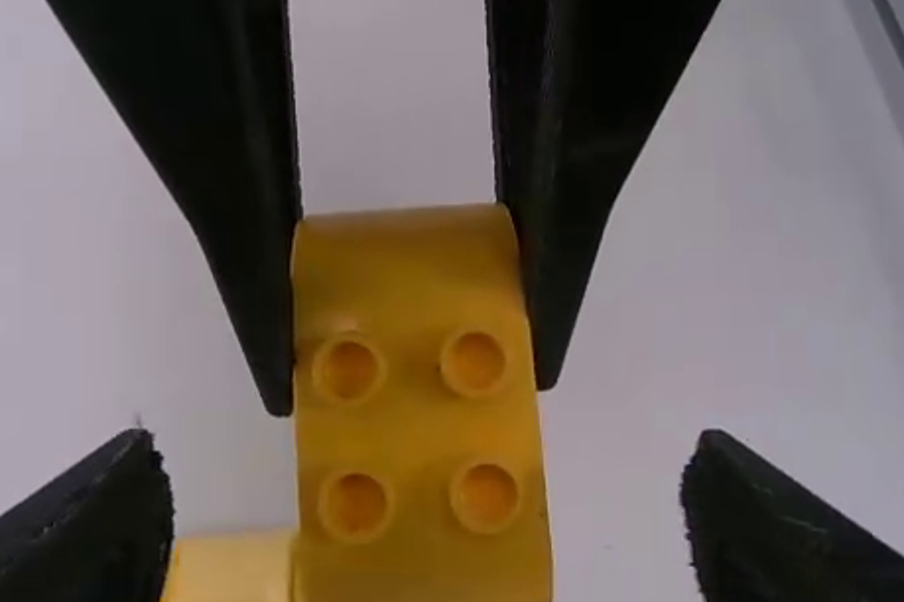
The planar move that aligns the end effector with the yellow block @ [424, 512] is 0 millimeters to the right and 5 millimeters down.
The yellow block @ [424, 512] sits 96 millimeters from the camera.
